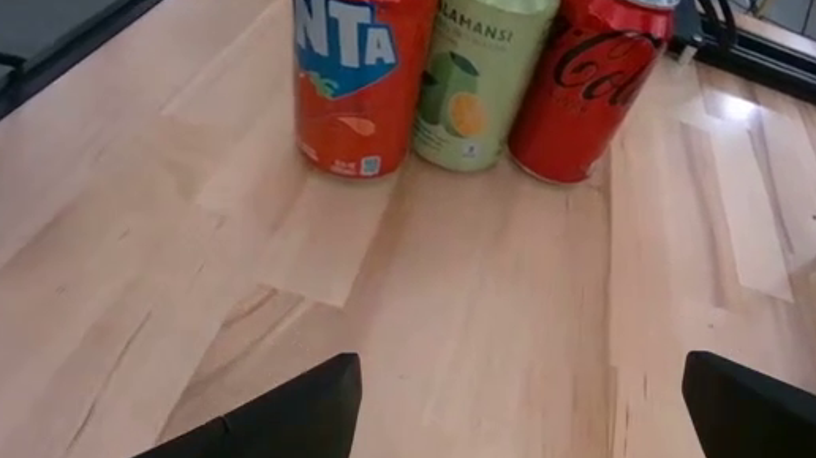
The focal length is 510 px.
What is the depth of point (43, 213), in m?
0.235
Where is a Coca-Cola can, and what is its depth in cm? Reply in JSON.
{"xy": [587, 81], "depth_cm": 28.2}
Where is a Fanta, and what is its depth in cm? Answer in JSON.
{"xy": [361, 81], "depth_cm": 24.2}
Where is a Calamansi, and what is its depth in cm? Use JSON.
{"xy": [481, 75], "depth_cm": 26.9}
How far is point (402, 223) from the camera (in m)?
0.290
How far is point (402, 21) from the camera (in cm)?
22.6
